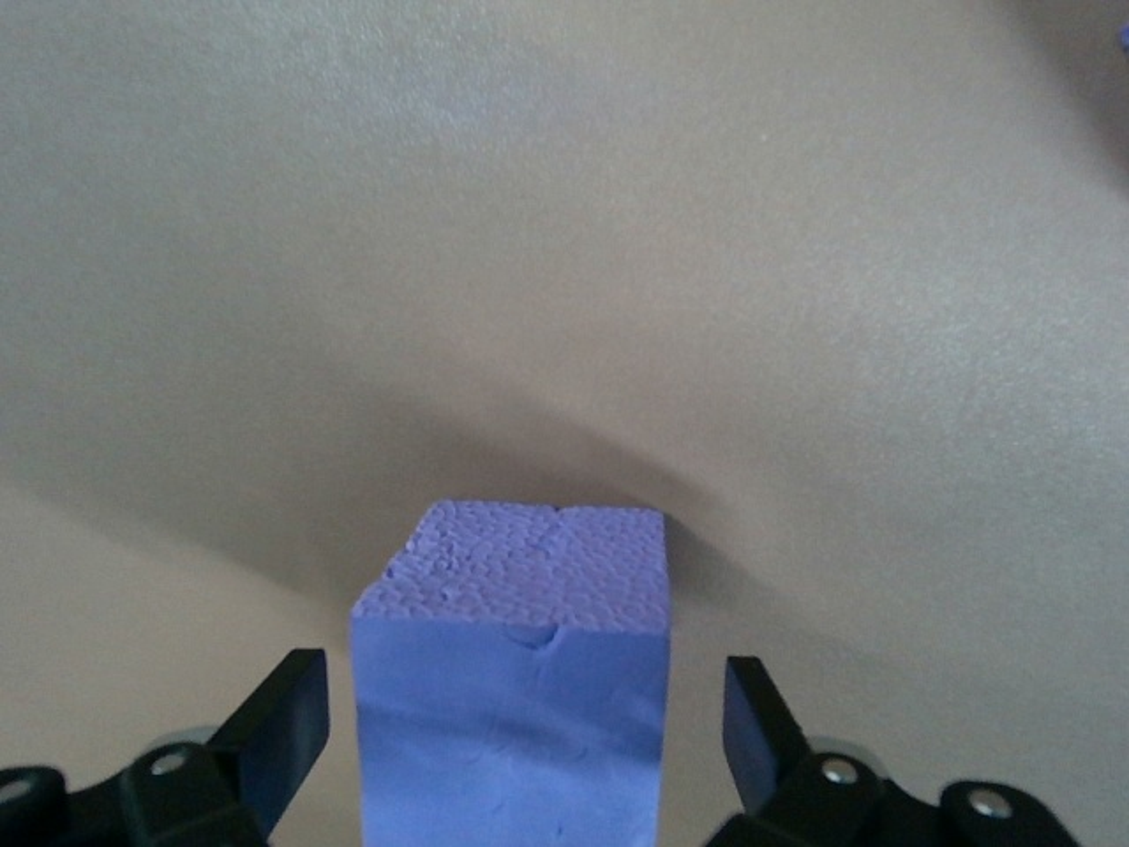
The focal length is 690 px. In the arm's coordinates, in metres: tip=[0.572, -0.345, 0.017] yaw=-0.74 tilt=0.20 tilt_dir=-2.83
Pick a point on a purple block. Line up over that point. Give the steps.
Purple block: pixel (512, 634)
Spot straight below the gripper: (527, 689)
Gap right in the image ≈ 0.004 m
Gap up in the image ≈ 0.035 m
Image right, in the arm's axes = (cos(yaw), sin(yaw)) = (cos(-0.74), sin(-0.74)) = (0.738, -0.674)
Image up, in the arm's axes = (-sin(yaw), cos(yaw)) = (0.674, 0.738)
Move = gap right × image right + gap up × image up = 0.004 × (0.738, -0.674) + 0.035 × (0.674, 0.738) = (0.027, 0.023) m
Goal = tip + move = (0.572, -0.345) + (0.027, 0.023) = (0.599, -0.322) m
Distance to move = √(0.027² + 0.023²) = 0.035 m
Lined up already (within 0.02 m)? 0.035 ≥ 0.02, so no
